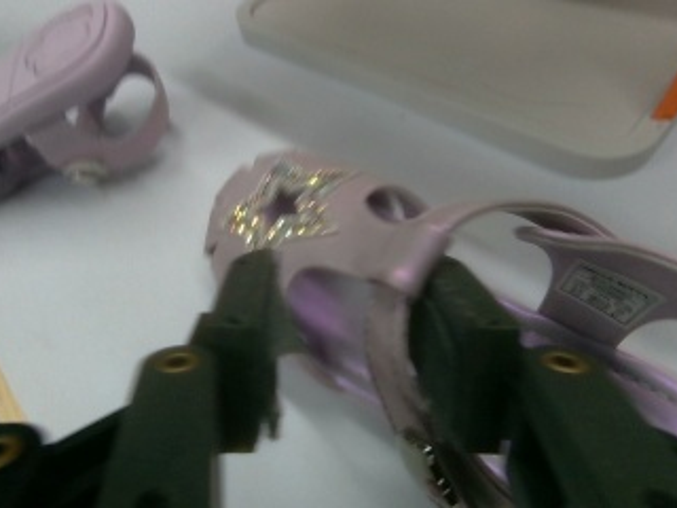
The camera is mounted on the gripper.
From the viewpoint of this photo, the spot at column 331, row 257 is 112 mm away.
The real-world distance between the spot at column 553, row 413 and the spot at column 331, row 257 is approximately 61 mm.
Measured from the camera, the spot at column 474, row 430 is 77 mm away.
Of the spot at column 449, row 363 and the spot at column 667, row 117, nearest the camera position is the spot at column 449, row 363.
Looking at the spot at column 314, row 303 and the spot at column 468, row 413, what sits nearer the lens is the spot at column 468, row 413.
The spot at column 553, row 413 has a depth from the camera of 62 mm.
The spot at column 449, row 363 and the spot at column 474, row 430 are 12 mm apart.
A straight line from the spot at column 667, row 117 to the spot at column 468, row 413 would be 172 mm long.
